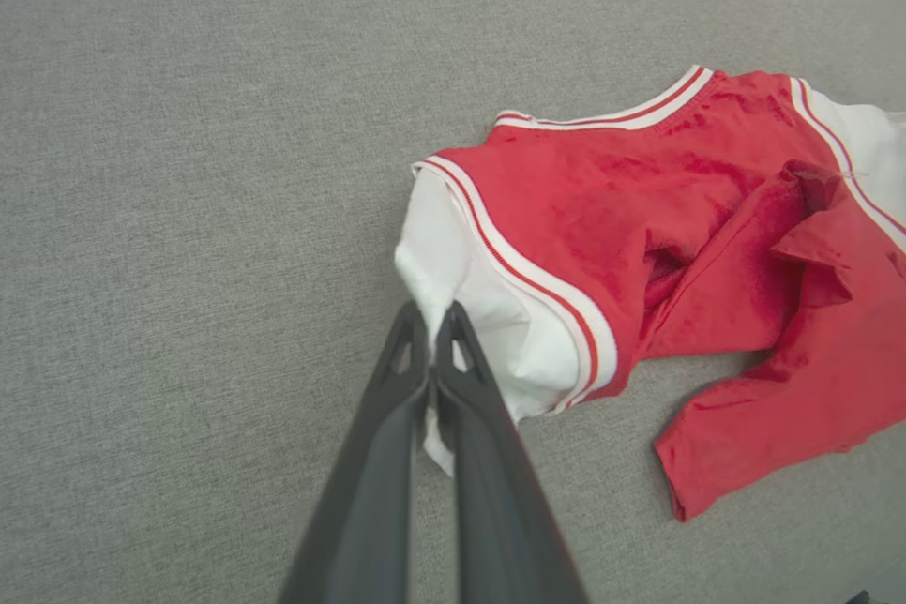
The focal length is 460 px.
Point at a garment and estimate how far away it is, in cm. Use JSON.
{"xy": [708, 221], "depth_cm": 23.3}
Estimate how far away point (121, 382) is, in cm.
18.4
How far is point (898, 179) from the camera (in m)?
0.304
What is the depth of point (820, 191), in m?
0.226
